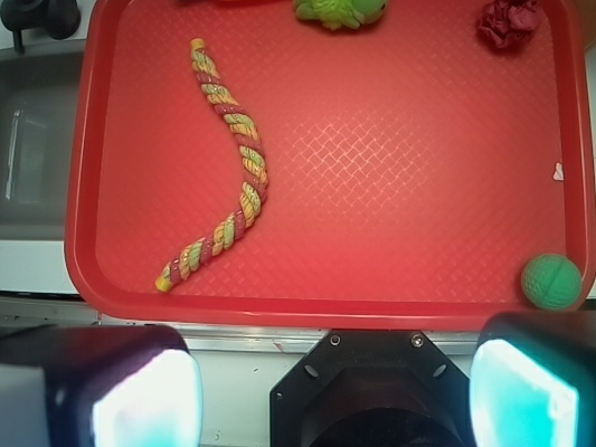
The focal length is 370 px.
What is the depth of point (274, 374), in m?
0.290
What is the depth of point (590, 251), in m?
0.281
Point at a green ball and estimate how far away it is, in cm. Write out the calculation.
Pixel: (552, 282)
Edges: (521, 282), (582, 282)
Apparent size = 582 - 521 = 61 px
Physical size ≈ 4.5 cm
Depth = focal length × physical size / apparent size = 370 × 4.5 / 61 = 27.3 cm
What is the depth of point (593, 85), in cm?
31.1
